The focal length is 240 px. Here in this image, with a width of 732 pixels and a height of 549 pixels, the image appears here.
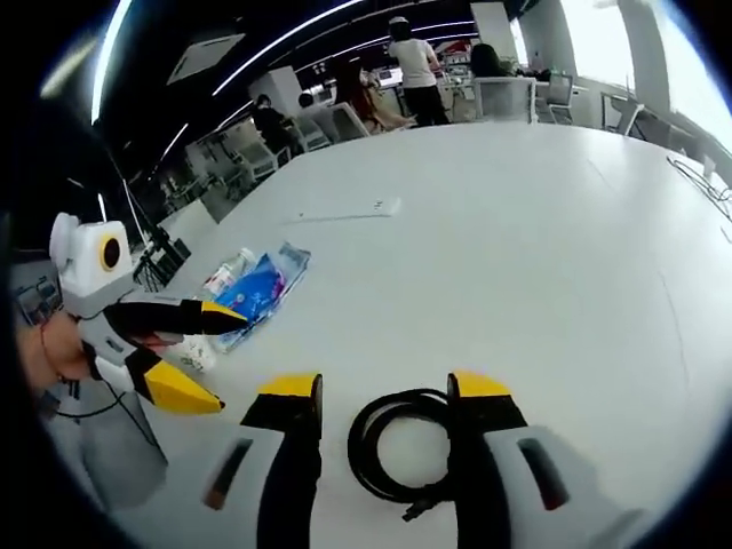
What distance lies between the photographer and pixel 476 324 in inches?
9.33

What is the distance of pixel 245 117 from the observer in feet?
13.59

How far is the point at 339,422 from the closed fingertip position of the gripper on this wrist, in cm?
13.6

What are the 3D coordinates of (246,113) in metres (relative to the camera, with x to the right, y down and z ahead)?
(-3.090, -3.542, 4.124)

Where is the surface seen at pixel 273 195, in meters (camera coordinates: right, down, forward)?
(-0.373, -0.252, 0.767)

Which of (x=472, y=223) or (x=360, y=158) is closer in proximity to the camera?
(x=472, y=223)

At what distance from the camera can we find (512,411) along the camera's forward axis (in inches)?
2.55

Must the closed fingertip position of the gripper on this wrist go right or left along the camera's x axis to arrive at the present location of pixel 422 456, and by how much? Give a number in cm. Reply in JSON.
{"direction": "right", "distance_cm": 2.6}

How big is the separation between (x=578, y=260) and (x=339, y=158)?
0.82 m

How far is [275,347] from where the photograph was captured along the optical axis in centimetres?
29.4

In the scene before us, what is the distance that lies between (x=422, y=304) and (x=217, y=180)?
18.285ft

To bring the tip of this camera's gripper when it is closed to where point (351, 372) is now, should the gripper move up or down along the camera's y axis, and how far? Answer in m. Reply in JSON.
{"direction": "down", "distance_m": 0.059}

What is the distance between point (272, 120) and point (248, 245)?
338.7cm

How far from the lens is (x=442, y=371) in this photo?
21.4 cm

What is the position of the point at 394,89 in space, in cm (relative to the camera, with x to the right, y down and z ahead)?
(20.4, -251.6, 275.7)

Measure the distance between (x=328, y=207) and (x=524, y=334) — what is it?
46.6 centimetres

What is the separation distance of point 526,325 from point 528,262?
9.3 cm

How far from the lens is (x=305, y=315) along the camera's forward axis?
0.32m

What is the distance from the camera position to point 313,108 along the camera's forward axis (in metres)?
2.48

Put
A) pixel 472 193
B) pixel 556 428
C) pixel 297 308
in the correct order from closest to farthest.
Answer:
pixel 556 428, pixel 297 308, pixel 472 193

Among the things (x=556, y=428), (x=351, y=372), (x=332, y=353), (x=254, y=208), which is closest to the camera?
(x=556, y=428)

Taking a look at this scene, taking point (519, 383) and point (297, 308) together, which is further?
point (297, 308)

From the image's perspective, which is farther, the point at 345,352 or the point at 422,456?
the point at 345,352

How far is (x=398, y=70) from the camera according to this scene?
96.78 inches

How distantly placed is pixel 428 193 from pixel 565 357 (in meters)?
0.37

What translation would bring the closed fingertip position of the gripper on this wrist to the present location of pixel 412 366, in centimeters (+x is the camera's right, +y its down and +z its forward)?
(2.2, 4.6, 9.9)

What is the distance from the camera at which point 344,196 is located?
553 millimetres
